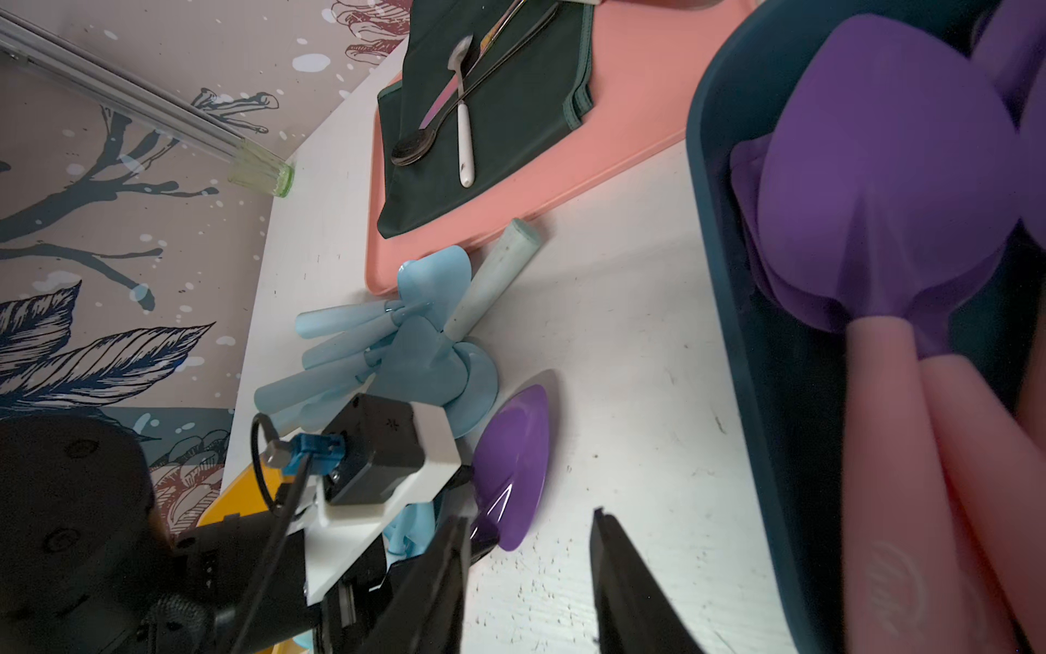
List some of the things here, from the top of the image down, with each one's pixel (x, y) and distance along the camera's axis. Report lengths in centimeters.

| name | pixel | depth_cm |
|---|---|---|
| pink tray | [649, 62] | 24.5 |
| dark green cloth napkin | [540, 95] | 29.6 |
| dark metal spoon | [412, 147] | 38.0 |
| small white-handled spoon | [467, 173] | 32.2 |
| light blue utensil | [439, 279] | 30.6 |
| light blue utensil | [333, 320] | 35.2 |
| light blue utensil | [359, 338] | 33.2 |
| dark blue plastic bin | [788, 375] | 15.8 |
| light blue utensil | [278, 395] | 32.6 |
| light blue utensil | [464, 412] | 28.2 |
| light blue utensil | [316, 414] | 32.3 |
| light blue utensil | [285, 421] | 33.5 |

